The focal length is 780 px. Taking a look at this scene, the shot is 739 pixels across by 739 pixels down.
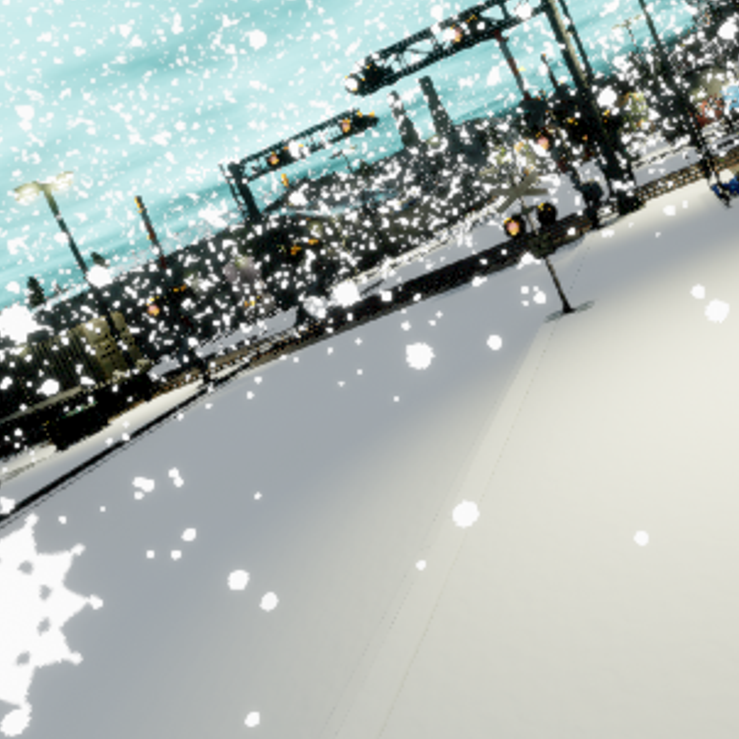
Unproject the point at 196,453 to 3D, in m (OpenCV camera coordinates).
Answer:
(-3.81, 1.83, 20.05)

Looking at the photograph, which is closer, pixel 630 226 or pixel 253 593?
pixel 253 593

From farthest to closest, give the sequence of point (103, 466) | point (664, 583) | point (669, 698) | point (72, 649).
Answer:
point (103, 466), point (72, 649), point (664, 583), point (669, 698)

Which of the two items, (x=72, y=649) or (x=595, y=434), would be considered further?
(x=72, y=649)

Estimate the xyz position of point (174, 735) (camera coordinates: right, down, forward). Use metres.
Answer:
(-1.48, 2.94, 7.39)

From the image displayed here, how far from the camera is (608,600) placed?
5.35 metres

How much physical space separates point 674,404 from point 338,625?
3909 millimetres

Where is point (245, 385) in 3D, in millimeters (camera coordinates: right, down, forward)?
(-4011, 367, 28998)

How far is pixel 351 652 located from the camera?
7.13 m

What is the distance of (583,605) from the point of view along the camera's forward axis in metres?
5.44

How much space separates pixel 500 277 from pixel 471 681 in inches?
884

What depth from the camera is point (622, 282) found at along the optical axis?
596 inches

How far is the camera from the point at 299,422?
710 inches

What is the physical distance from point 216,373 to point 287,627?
2786 cm

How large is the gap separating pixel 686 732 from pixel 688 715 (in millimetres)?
112

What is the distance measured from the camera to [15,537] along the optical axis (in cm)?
79

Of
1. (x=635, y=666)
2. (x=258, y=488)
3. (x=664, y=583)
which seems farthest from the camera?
(x=258, y=488)

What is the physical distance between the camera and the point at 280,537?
11.0m

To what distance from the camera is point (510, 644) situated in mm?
5479

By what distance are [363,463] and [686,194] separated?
1726 centimetres

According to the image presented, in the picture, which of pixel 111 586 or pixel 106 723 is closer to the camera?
pixel 106 723

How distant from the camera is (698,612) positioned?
15.5 ft

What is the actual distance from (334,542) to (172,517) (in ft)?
19.3
